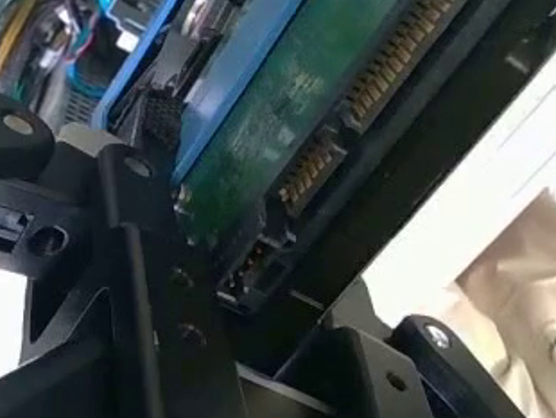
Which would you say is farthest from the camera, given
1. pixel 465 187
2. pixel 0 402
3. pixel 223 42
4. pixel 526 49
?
pixel 465 187

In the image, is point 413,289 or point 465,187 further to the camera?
point 413,289

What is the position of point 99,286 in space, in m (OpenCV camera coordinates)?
(-0.024, 0.010, 0.093)

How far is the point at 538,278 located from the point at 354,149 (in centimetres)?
66.7

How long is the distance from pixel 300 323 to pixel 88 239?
0.115ft

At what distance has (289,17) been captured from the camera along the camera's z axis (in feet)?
0.398

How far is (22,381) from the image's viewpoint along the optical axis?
0.071m

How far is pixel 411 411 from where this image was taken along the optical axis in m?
0.094

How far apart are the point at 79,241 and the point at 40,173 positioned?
0.012 metres

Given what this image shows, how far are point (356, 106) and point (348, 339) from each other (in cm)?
3.3

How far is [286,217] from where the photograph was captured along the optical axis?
4.24 inches

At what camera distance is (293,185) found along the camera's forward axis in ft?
0.354

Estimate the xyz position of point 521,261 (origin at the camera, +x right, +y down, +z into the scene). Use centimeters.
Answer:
(23.8, 5.1, 74.6)

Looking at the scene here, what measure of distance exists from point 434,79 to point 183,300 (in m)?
0.043

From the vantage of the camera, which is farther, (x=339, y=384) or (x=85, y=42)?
(x=85, y=42)

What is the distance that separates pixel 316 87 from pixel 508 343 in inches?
25.03

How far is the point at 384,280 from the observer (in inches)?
23.28

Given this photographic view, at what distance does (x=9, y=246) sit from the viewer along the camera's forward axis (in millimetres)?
101

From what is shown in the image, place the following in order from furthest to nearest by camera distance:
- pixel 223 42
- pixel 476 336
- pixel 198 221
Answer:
pixel 476 336 > pixel 223 42 > pixel 198 221

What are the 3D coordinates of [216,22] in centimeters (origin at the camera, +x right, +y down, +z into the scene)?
(-1.3, -4.0, 15.0)

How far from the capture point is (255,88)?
0.407ft

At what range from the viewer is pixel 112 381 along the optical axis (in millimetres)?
78

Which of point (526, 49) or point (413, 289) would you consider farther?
point (413, 289)
